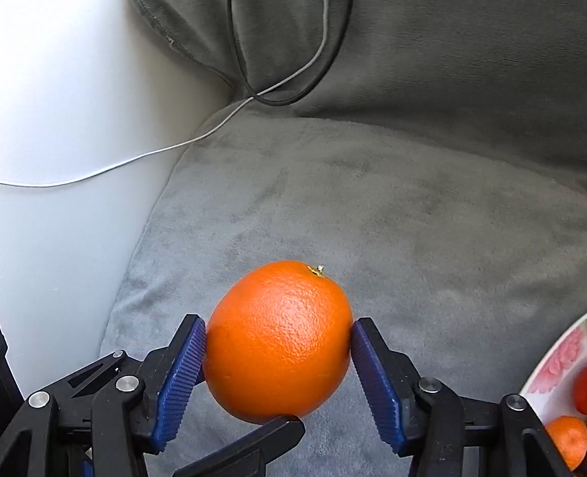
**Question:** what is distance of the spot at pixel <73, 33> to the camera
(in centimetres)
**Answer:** Around 20.1 centimetres

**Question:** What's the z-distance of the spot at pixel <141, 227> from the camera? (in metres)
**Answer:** Around 0.353 metres

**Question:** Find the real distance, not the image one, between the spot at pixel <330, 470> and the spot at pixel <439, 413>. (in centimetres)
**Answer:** Around 16.0 centimetres

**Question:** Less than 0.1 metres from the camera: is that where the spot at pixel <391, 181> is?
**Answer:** No

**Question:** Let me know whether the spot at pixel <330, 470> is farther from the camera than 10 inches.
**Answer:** No

